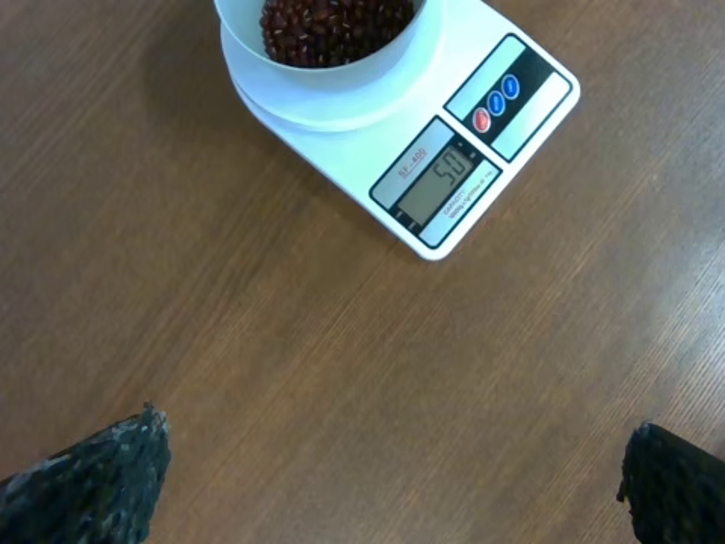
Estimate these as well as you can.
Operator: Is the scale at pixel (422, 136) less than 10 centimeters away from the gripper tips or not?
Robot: no
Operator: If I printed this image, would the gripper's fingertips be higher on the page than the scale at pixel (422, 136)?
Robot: no
